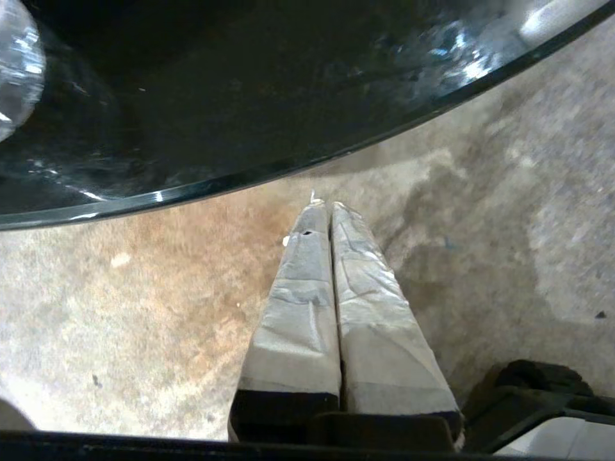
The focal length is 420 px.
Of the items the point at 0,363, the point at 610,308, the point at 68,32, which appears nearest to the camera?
the point at 68,32

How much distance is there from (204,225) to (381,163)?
26.9 centimetres

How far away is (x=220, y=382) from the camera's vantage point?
1.880 ft

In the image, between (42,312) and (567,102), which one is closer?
(42,312)

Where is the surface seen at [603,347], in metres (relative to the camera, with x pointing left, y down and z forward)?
(-0.426, 0.170, 0.609)

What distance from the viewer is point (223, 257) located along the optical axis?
583 millimetres

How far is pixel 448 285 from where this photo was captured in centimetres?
60.1

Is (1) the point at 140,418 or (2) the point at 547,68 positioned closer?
(1) the point at 140,418

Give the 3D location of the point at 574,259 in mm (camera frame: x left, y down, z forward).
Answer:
(-386, 43, 613)

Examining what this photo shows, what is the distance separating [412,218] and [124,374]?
465 mm

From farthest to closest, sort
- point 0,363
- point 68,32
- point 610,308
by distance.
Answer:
point 610,308 > point 0,363 > point 68,32

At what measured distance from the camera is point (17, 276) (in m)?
0.563

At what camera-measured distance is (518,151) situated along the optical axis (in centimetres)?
61.7

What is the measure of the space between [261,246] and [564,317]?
44.8 centimetres

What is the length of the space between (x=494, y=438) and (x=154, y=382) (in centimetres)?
43.3

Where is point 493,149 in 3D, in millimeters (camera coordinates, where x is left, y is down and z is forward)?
(-269, -117, 615)

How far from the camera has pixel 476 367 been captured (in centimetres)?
59.7

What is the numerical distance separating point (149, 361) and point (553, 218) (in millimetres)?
614

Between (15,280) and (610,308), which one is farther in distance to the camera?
(610,308)

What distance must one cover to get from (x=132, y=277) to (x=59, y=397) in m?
0.196

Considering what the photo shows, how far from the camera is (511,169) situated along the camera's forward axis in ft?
2.016

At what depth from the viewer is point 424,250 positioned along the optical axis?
601 millimetres

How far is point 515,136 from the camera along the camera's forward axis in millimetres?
618
